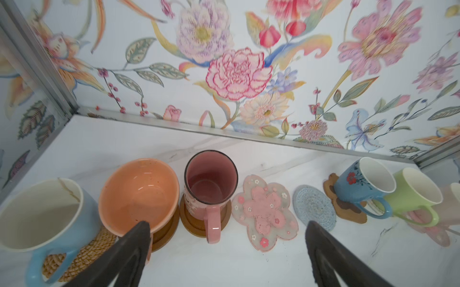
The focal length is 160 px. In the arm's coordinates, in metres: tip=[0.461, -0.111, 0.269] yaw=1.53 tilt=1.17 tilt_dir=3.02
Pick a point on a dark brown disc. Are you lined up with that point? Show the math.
Dark brown disc: at (194, 224)
Spot straight below the gripper: (198, 268)
Error right in the image: about -0.015 m
Error up in the image: about 0.064 m
Image right, in the arm's axes = (cos(yaw), sin(yaw)) = (cos(1.53), sin(1.53)) = (0.041, 0.999)
Image up, in the arm's axes = (-sin(yaw), cos(yaw)) = (-0.999, 0.041)
Move = error right * image right + error up * image up = -0.015 * (0.041, 0.999) + 0.064 * (-0.999, 0.041) = (-0.065, -0.012) m
New position = tip + move = (0.461, -0.111) + (-0.065, -0.012) = (0.396, -0.123) m
Length of the move = sqrt((-0.065)^2 + (-0.012)^2) = 0.066 m
Lined up (within 0.02 m)? 0.066 >= 0.02, so no
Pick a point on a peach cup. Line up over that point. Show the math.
Peach cup: at (139, 196)
Spot straight below the gripper: (198, 268)
Error right in the image: about -0.128 m
Error up in the image: about 0.106 m
Image right, in the arm's axes = (cos(yaw), sin(yaw)) = (cos(1.53), sin(1.53)) = (0.041, 0.999)
Image up, in the arm's axes = (-sin(yaw), cos(yaw)) = (-0.999, 0.041)
Move = error right * image right + error up * image up = -0.128 * (0.041, 0.999) + 0.106 * (-0.999, 0.041) = (-0.111, -0.124) m
New position = tip + move = (0.461, -0.111) + (-0.111, -0.124) = (0.350, -0.235) m
Length of the move = sqrt((-0.111)^2 + (-0.124)^2) = 0.166 m
Lined up already (within 0.02 m)? 0.166 >= 0.02, so no
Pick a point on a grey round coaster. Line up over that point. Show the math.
Grey round coaster: at (314, 205)
Spot straight below the gripper: (198, 268)
Error right in the image: about 0.272 m
Error up in the image: about 0.118 m
Image right, in the arm's axes = (cos(yaw), sin(yaw)) = (cos(1.53), sin(1.53)) = (0.041, 0.999)
Image up, in the arm's axes = (-sin(yaw), cos(yaw)) = (-0.999, 0.041)
Move = error right * image right + error up * image up = 0.272 * (0.041, 0.999) + 0.118 * (-0.999, 0.041) = (-0.107, 0.277) m
New position = tip + move = (0.461, -0.111) + (-0.107, 0.277) = (0.354, 0.166) m
Length of the move = sqrt((-0.107)^2 + 0.277^2) = 0.297 m
Lined up already (within 0.02 m)? 0.297 >= 0.02, so no
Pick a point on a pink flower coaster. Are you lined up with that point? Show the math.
Pink flower coaster: at (265, 212)
Spot straight below the gripper: (198, 268)
Error right in the image: about 0.141 m
Error up in the image: about 0.097 m
Image right, in the arm's axes = (cos(yaw), sin(yaw)) = (cos(1.53), sin(1.53)) = (0.041, 0.999)
Image up, in the arm's axes = (-sin(yaw), cos(yaw)) = (-0.999, 0.041)
Move = error right * image right + error up * image up = 0.141 * (0.041, 0.999) + 0.097 * (-0.999, 0.041) = (-0.091, 0.145) m
New position = tip + move = (0.461, -0.111) + (-0.091, 0.145) = (0.370, 0.034) m
Length of the move = sqrt((-0.091)^2 + 0.145^2) = 0.171 m
Lined up (within 0.02 m)? 0.171 >= 0.02, so no
